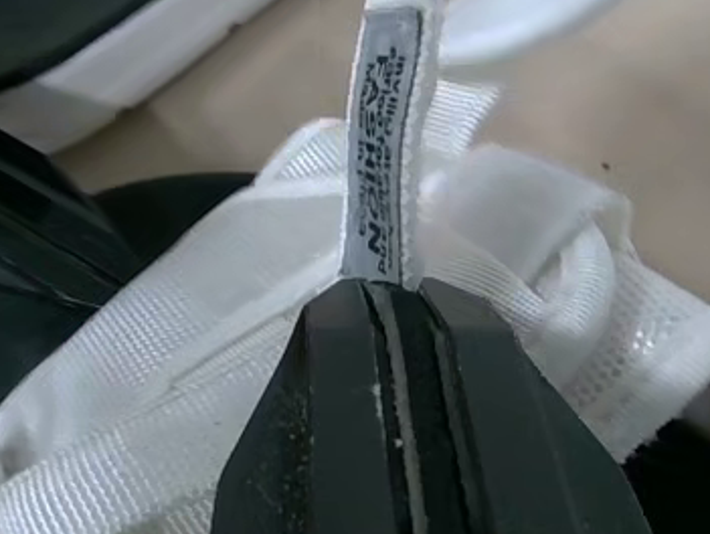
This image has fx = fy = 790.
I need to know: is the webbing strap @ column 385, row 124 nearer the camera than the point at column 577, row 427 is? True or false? false
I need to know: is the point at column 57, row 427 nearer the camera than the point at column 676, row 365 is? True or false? false
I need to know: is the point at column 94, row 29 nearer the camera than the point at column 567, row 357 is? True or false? false
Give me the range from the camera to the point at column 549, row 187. 119 mm
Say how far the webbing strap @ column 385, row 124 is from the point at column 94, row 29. 158 mm
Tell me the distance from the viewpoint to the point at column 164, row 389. 131 mm
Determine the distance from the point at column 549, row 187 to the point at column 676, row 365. 32 mm
